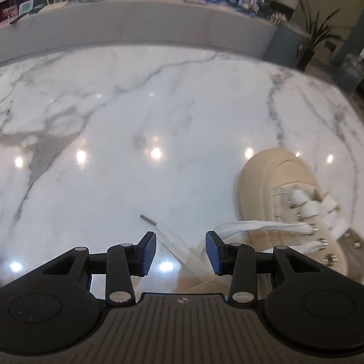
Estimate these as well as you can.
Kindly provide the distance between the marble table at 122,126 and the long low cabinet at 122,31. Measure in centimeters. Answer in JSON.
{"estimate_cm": 125.2}
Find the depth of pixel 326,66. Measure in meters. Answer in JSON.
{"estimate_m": 1.576}
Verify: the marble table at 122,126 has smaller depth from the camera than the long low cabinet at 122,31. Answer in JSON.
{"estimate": true}
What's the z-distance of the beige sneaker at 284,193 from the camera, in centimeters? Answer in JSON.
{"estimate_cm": 17.2}
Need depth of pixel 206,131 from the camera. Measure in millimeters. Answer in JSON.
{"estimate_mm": 278}
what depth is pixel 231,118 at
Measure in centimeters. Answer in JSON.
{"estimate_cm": 30.1}
